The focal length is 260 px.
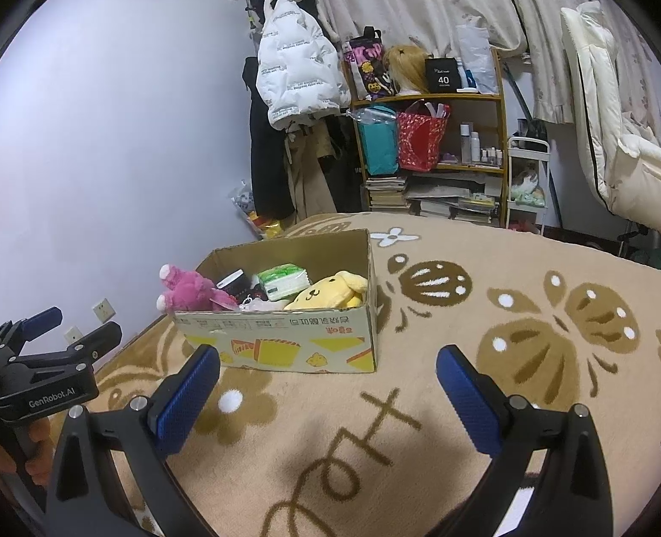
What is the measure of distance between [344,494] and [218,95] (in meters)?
1.559

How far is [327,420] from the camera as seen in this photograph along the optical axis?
0.816 feet

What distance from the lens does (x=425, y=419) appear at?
22.6 centimetres

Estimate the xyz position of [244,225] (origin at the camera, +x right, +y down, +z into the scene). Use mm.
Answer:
(-487, -245, 1417)

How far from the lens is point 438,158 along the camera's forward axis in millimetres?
1067

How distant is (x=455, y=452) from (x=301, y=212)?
49.53 inches

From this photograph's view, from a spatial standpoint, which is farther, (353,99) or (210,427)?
(353,99)

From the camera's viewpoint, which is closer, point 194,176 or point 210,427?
point 210,427

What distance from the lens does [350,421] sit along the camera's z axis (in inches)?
9.58

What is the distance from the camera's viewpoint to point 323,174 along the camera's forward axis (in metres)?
1.244

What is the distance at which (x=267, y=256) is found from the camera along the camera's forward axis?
38.3cm

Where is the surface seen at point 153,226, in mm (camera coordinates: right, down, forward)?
(-814, -196, 1004)

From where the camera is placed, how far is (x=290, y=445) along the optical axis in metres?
0.228

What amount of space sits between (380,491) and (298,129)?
1254 millimetres

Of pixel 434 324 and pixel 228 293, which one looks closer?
pixel 434 324

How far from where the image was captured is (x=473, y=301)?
13.47 inches

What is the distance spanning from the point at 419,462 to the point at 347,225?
1.792 ft
